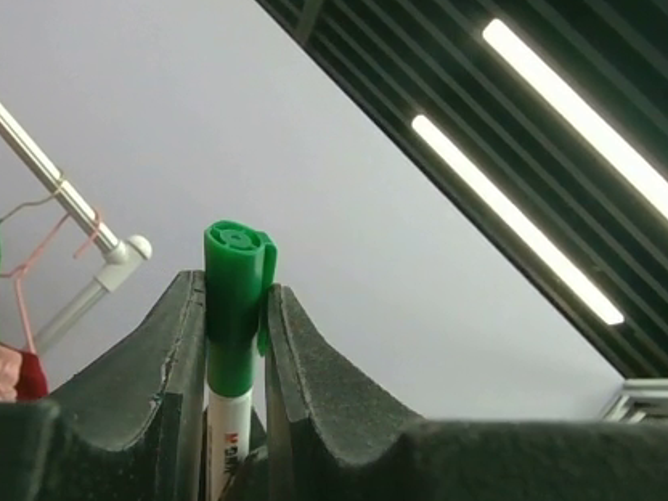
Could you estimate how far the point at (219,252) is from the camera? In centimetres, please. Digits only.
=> 12.5
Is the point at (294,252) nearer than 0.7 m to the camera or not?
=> No.
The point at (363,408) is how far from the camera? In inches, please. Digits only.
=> 3.2
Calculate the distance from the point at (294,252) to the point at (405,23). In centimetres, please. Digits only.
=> 194.4
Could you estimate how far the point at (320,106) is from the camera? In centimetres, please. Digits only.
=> 90.7
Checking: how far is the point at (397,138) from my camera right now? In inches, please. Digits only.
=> 125.0
